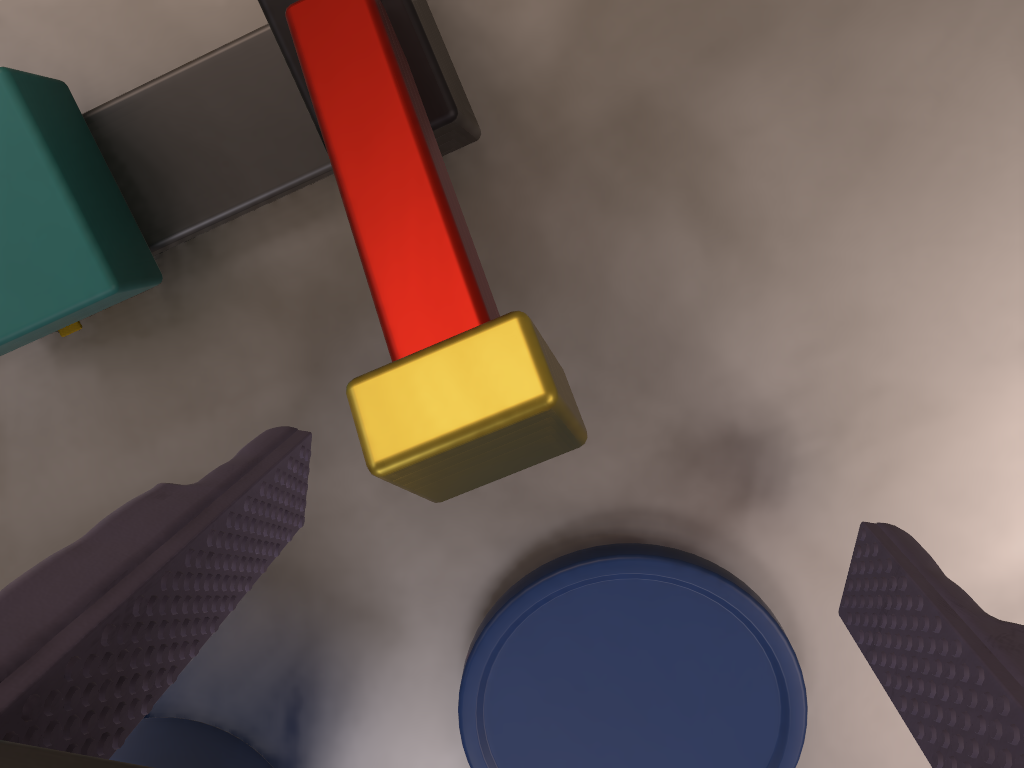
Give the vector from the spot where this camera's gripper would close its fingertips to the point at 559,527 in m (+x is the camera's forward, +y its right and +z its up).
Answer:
(0.028, -0.002, -0.006)

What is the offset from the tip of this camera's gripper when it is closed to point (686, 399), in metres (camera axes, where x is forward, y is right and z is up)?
(0.019, 0.030, 0.029)

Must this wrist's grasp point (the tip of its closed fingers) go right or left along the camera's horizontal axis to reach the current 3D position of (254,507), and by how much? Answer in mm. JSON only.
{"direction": "left", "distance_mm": 65}

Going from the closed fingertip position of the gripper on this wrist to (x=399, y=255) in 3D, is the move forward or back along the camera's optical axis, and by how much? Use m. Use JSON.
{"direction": "back", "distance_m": 0.075}

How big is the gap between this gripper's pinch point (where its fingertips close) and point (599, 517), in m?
0.028

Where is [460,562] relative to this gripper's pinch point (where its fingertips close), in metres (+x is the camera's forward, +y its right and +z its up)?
(0.031, -0.029, -0.016)

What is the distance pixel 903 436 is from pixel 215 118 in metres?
0.188

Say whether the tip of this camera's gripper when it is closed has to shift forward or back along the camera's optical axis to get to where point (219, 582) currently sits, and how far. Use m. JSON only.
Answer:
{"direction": "back", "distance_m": 0.050}

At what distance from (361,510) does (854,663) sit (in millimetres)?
141

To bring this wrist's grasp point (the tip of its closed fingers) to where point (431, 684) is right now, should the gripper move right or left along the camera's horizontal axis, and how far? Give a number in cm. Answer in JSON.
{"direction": "left", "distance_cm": 3.8}

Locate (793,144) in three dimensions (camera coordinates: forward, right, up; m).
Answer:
(0.210, 0.068, 0.058)

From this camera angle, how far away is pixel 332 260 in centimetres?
22.1

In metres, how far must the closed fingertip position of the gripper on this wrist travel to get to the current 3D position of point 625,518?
0.031

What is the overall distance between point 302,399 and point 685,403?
100mm

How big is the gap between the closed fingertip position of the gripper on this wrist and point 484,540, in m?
0.038

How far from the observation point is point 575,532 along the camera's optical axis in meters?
0.233

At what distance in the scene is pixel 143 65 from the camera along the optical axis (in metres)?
0.213

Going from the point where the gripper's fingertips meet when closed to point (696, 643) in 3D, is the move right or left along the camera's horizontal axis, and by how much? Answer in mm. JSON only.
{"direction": "right", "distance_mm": 34}

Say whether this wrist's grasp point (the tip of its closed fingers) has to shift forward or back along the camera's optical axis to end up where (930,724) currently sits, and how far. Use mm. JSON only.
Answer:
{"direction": "back", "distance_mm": 52}

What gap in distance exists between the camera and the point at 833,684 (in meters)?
0.239
